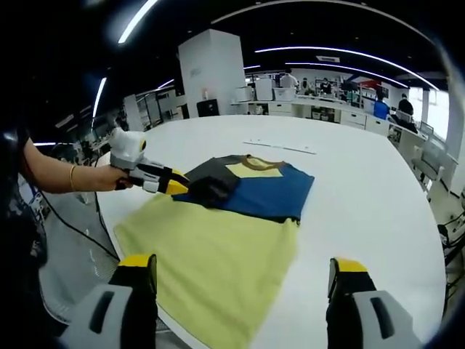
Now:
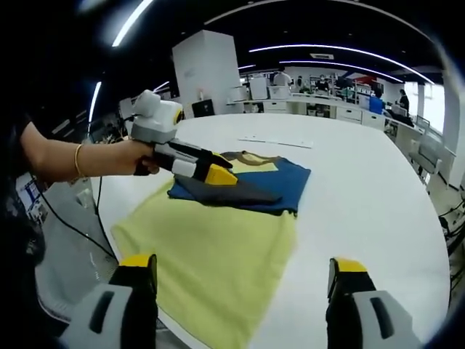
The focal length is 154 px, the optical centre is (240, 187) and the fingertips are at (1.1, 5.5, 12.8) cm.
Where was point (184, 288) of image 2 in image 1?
[185, 289]
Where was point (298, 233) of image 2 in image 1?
[300, 240]
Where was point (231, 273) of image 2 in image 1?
[233, 278]
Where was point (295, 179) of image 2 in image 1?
[299, 187]
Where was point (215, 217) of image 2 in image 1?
[218, 222]
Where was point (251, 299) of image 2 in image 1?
[251, 303]
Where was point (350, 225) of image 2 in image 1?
[351, 233]
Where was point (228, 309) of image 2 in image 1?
[229, 311]
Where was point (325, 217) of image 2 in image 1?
[327, 226]
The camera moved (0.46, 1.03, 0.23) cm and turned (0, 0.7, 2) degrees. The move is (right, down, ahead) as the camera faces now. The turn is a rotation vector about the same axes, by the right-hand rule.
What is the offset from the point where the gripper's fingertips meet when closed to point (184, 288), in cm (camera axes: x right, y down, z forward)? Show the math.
Match in image 1: (185, 289)
Lens distortion: too large to triangulate
Depth by eye ≈ 16.8 cm
Right of the camera ≈ -7.7 cm
Down from the camera ≈ 13.9 cm
From the fingertips = (right, down, depth) - fingertips = (-7.7, 13.9, 16.8) - (1.1, 5.5, 12.8) = (-8.8, 8.4, 4.0) cm
If I closed now, would that point be between the fingertips? no
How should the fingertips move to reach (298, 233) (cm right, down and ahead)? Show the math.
Match in image 1: (300, 240)
Lens distortion: small
Without the rotation = (300, 240) rotated by (0, -0.7, -2) degrees = (300, 238)
Parallax in y = 238 - 233 = 5 px, too small to triangulate
Depth by eye ≈ 22.3 cm
Right of the camera ≈ 9.1 cm
Down from the camera ≈ 7.2 cm
From the fingertips = (right, down, depth) - fingertips = (9.1, 7.2, 22.3) - (1.1, 5.5, 12.8) = (8.0, 1.7, 9.5) cm
If I closed now, would that point be between the fingertips? no
